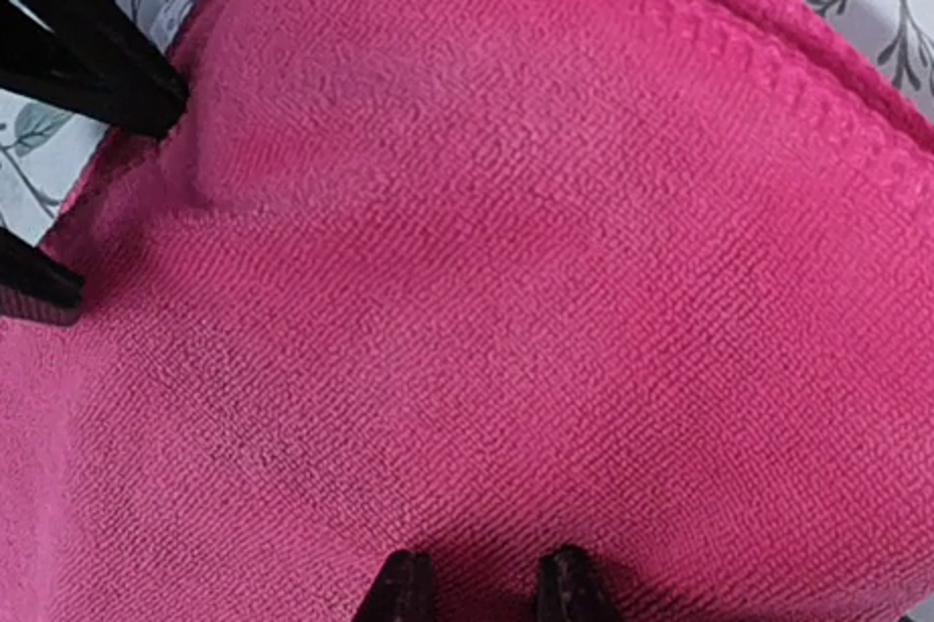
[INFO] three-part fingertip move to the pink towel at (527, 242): Right 1 cm; up 5 cm; forward 2 cm
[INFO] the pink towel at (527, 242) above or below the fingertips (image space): Above
